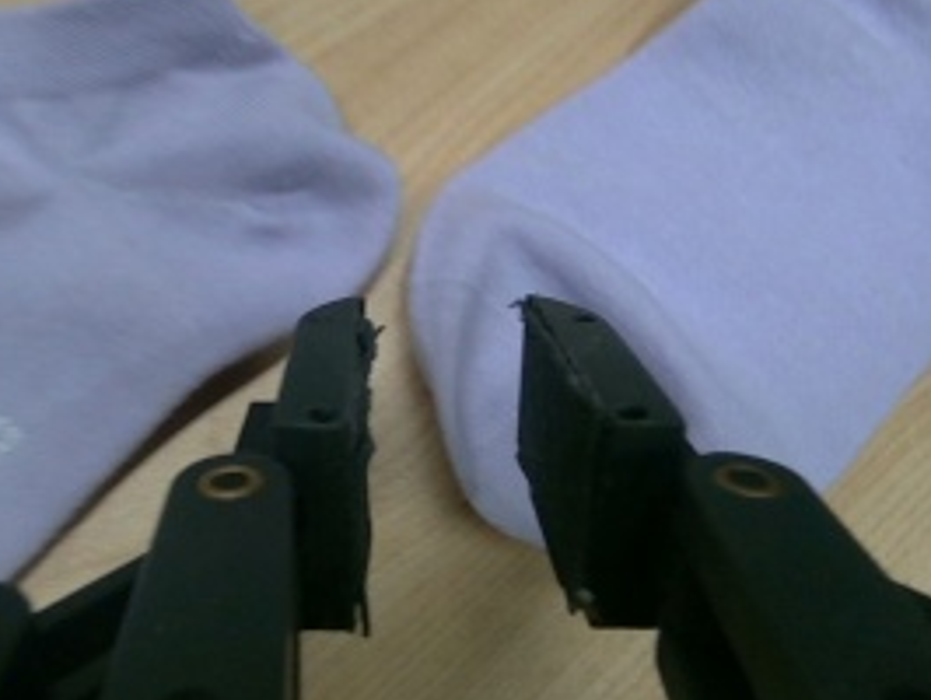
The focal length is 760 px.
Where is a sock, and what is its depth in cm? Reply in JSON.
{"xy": [785, 194], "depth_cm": 14.7}
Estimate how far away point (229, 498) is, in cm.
6.8
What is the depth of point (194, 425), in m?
0.122
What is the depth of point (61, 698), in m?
0.061
